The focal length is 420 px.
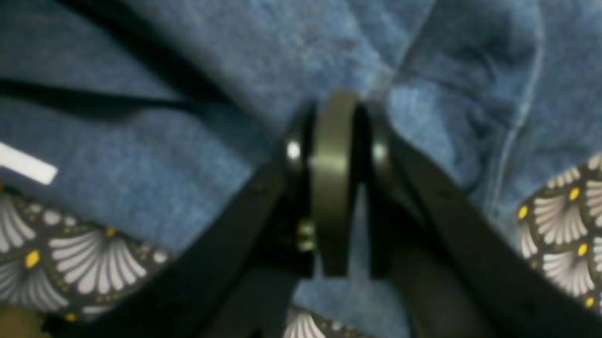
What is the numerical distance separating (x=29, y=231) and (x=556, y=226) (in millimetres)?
216

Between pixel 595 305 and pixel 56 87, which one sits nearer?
pixel 56 87

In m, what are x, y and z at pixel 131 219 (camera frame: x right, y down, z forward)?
(-0.059, 0.018, 0.158)

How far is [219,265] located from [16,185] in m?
0.121

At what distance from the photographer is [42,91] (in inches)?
5.85

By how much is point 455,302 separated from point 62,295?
15.4 centimetres

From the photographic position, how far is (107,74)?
0.476ft

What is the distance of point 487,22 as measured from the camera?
0.125 m

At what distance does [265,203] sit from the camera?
8.1cm

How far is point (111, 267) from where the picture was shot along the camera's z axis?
168 millimetres

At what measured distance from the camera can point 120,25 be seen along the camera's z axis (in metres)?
0.144

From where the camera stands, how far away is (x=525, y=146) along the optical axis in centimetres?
14.0

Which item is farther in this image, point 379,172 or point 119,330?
point 379,172

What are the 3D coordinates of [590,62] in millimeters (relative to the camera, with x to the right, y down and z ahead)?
(92, -34, 122)

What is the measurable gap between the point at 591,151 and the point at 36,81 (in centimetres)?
18.2

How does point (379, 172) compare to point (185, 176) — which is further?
point (185, 176)

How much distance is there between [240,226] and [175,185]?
0.091 meters

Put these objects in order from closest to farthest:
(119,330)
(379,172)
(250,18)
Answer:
(119,330), (379,172), (250,18)

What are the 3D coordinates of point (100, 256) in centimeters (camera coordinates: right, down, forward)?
(-7.3, 3.2, 16.7)

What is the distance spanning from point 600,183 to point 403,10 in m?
0.133

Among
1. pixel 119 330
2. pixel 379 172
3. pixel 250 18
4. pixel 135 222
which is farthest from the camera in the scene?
pixel 135 222

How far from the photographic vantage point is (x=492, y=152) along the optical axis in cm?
14.1

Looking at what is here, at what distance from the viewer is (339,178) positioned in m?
0.089
